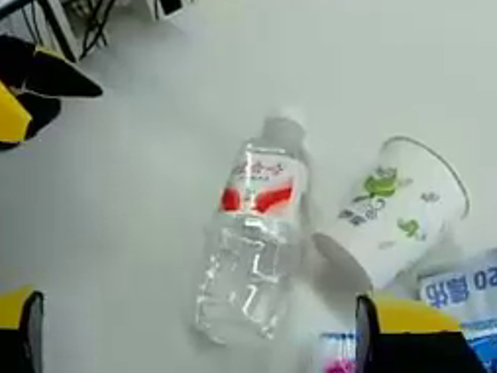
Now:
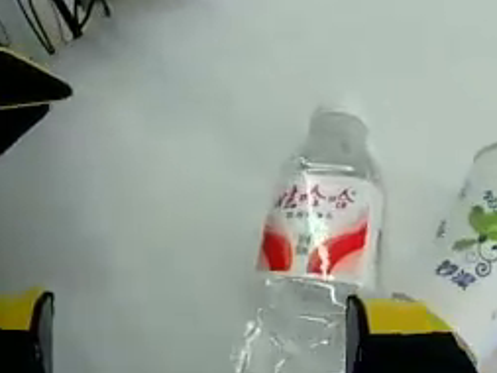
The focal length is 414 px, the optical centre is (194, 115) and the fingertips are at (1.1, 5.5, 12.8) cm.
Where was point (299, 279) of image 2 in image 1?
[243, 216]
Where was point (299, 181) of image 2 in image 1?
[248, 158]
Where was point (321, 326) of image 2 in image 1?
[259, 247]
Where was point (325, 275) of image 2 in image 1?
[261, 213]
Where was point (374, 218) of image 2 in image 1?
[298, 183]
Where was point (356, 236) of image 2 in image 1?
[284, 192]
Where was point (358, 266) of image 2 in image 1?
[285, 211]
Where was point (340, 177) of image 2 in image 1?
[276, 156]
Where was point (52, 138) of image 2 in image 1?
[57, 137]
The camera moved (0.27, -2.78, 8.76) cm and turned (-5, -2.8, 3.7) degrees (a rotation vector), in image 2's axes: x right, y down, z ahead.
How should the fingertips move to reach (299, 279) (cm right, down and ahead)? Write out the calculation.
Match in image 1: (243, 216)
Lens distortion: too large to triangulate
Depth: about 14.6 cm
Right of the camera: about 4.0 cm
Down from the camera: about 6.3 cm
From the fingertips = (right, down, depth) - fingertips = (4.0, 6.3, 14.6) - (1.1, 5.5, 12.8) = (2.9, 0.8, 1.8) cm
Would the fingertips close on that exact spot? no
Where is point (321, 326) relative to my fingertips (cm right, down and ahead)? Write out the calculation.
Match in image 1: (259, 247)
Lens distortion: too large to triangulate
Depth: about 13.7 cm
Right of the camera: about 4.8 cm
Down from the camera: about 8.0 cm
From the fingertips = (right, down, depth) - fingertips = (4.8, 8.0, 13.7) - (1.1, 5.5, 12.8) = (3.7, 2.5, 0.9) cm
Would the fingertips close on that exact spot? no
